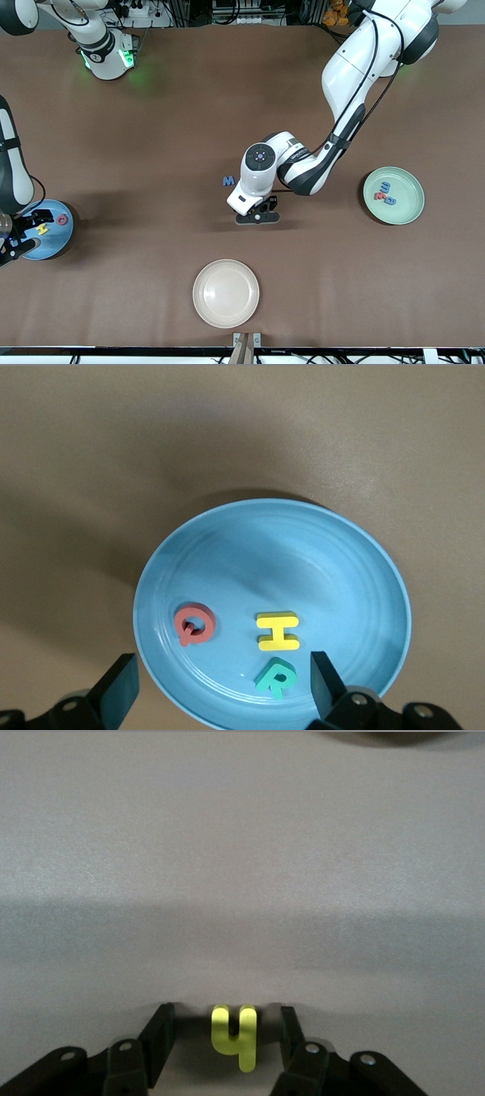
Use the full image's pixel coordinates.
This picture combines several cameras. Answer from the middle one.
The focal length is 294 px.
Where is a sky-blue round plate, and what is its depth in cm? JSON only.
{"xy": [341, 563], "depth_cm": 21.1}
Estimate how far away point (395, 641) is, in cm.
20.9
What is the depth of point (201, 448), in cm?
19.9
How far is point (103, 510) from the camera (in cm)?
21.7
